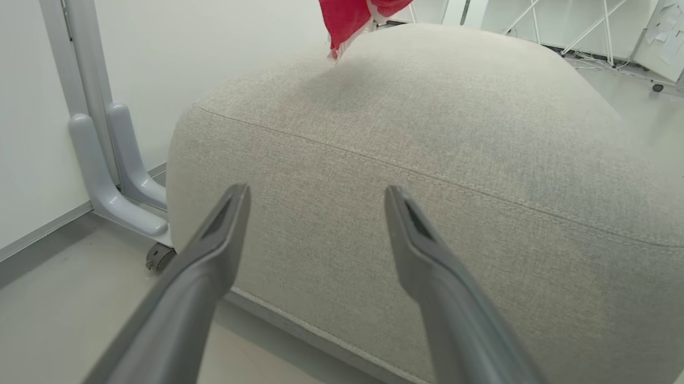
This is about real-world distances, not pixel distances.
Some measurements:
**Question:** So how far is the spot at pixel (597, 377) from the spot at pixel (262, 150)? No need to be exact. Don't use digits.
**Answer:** thirty-two centimetres

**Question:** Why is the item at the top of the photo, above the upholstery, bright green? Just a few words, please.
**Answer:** It's red, not green.

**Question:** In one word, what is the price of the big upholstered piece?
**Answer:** Unknown

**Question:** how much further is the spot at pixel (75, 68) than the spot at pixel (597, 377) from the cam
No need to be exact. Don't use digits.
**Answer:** eighteen centimetres

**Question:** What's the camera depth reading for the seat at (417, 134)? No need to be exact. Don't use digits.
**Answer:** thirty-one centimetres

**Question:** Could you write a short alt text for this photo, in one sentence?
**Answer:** A two-fingered gripper faces a large, light grey upholstered piece of furniture with something red on top.

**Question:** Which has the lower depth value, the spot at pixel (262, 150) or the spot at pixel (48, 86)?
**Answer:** the spot at pixel (262, 150)

